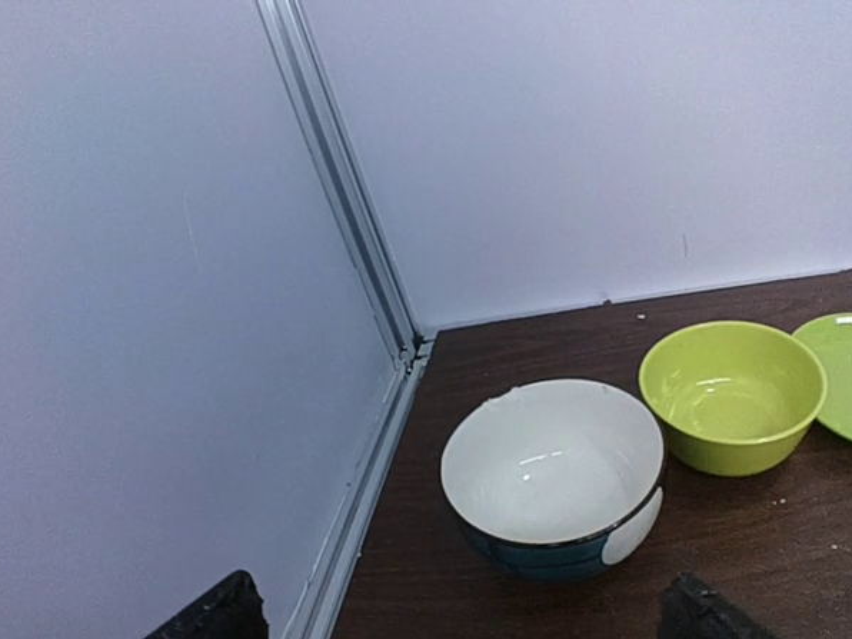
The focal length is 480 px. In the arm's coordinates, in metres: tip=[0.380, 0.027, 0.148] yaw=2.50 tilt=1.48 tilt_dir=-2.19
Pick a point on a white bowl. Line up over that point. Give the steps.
White bowl: pixel (552, 465)
Going straight down, the gripper lands: below the image
Gap right in the image ≈ 0.026 m
Gap up in the image ≈ 0.148 m
Image right, in the arm's axes = (cos(yaw), sin(yaw)) = (cos(2.50), sin(2.50)) = (-0.801, 0.598)
Image up, in the arm's axes = (-sin(yaw), cos(yaw)) = (-0.598, -0.801)
Move = gap right × image right + gap up × image up = 0.026 × (-0.801, 0.598) + 0.148 × (-0.598, -0.801) = (-0.109, -0.103) m
Goal = tip + move = (0.380, 0.027) + (-0.109, -0.103) = (0.271, -0.076) m
Length of the move = √((-0.109)² + (-0.103)²) = 0.150 m
Lined up before moving (within 0.02 m)? 0.150 ≥ 0.02, so no
